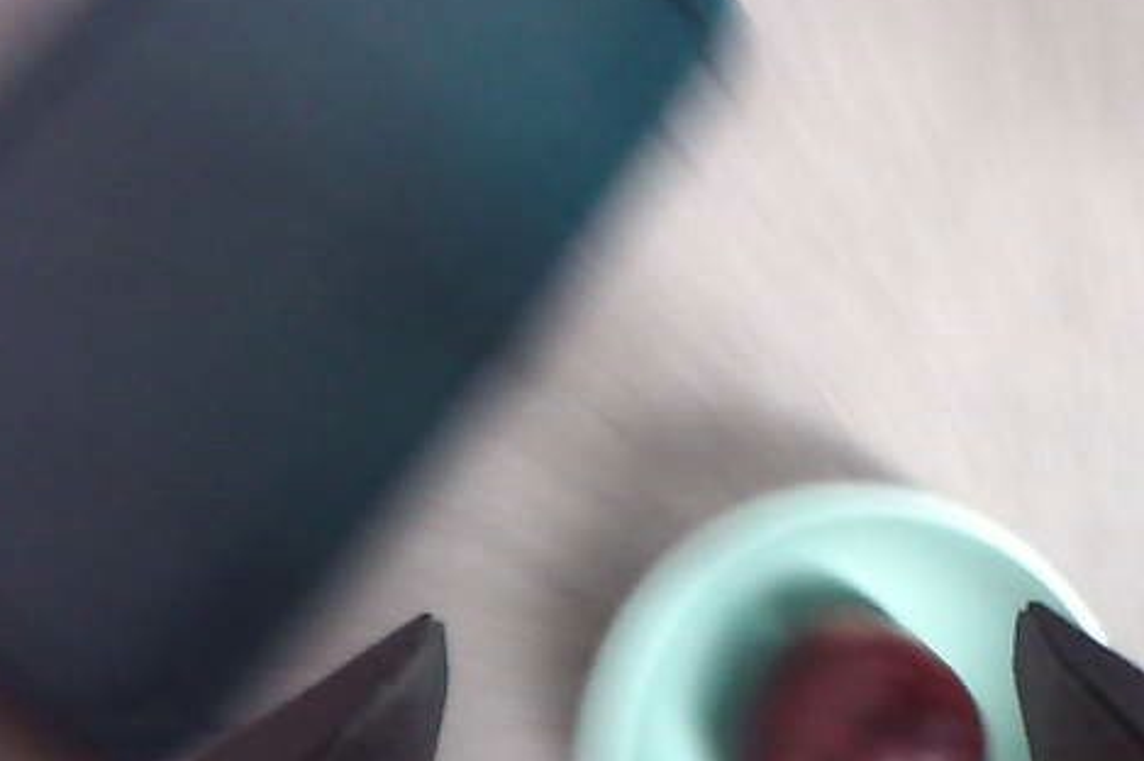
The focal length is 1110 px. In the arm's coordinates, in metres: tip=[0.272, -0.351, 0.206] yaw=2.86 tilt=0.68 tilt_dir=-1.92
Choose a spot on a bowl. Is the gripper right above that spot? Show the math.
Bowl: pixel (672, 715)
Spot straight below the gripper: (707, 700)
Offset right in the image ≈ -0.009 m
Offset up in the image ≈ -0.005 m
Image right, in the arm's axes = (cos(yaw), sin(yaw)) = (cos(2.86), sin(2.86)) = (-0.961, 0.278)
Image up, in the arm's axes = (-sin(yaw), cos(yaw)) = (-0.278, -0.961)
Move = offset right · image right + offset up · image up = -0.009 · (-0.961, 0.278) + (-0.005) · (-0.278, -0.961) = (0.010, 0.002) m
Goal = tip + move = (0.272, -0.351) + (0.010, 0.002) = (0.282, -0.349) m
Length of the move = √(0.010² + 0.002²) = 0.010 m
Lined up (within 0.02 m)? 0.010 < 0.02, so yes
